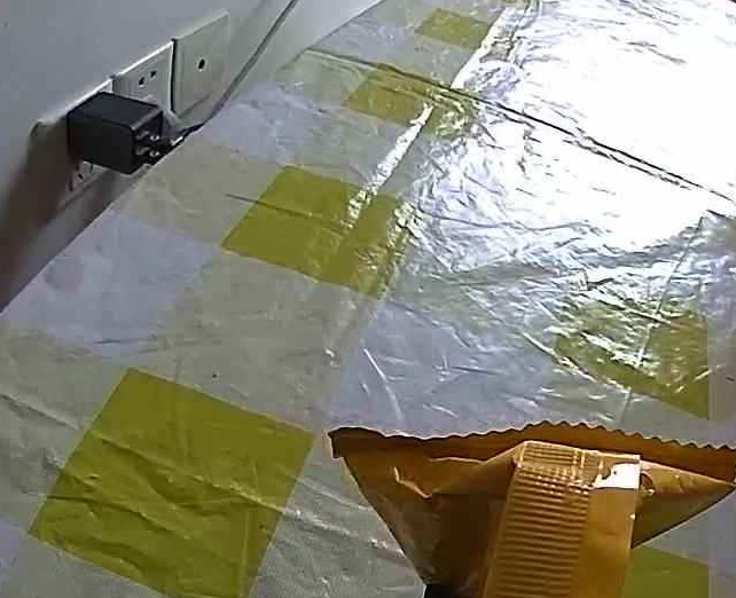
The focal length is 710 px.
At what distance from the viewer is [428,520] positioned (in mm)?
99

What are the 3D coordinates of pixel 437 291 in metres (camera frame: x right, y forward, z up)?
(0.023, 0.232, 0.003)

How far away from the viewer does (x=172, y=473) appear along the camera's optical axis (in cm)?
16.8

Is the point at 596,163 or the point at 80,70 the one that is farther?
the point at 80,70

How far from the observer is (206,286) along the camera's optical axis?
217 mm

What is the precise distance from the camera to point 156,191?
249mm

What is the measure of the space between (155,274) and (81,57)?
35.8 cm

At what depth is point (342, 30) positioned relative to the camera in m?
0.379

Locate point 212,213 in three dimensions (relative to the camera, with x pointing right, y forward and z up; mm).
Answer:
(-55, 244, 31)

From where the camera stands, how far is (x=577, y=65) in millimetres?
406

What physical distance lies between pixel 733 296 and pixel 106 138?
1.406 ft

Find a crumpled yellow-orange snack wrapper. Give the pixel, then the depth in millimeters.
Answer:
(546, 593), 73 millimeters

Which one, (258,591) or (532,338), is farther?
(532,338)

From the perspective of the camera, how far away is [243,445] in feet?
0.583

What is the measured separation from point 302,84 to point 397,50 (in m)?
0.072

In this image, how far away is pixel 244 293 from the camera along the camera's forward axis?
218mm

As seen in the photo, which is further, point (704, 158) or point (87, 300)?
point (704, 158)

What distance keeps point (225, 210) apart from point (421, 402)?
0.103 metres

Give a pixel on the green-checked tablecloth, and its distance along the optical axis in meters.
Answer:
(167, 490), 0.164 meters
